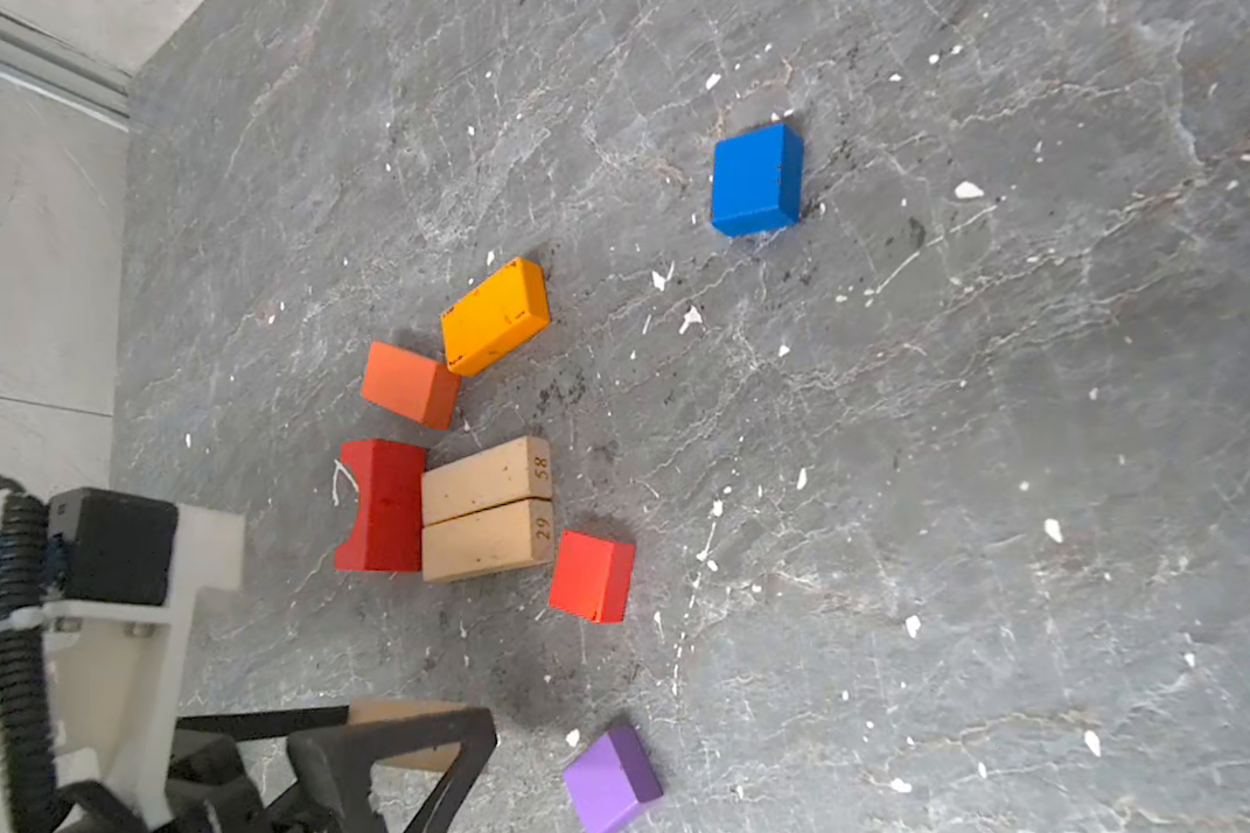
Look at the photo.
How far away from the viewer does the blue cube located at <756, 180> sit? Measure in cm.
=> 28.0cm, roughly.
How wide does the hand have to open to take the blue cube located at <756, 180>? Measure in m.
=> Looks like 0.034m.
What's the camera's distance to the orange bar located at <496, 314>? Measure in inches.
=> The camera is 14.1in from the orange bar located at <496, 314>.
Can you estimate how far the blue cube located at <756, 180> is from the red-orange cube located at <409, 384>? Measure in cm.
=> The distance is about 20.6cm.
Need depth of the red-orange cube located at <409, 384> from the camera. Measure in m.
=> It's about 0.390m away.
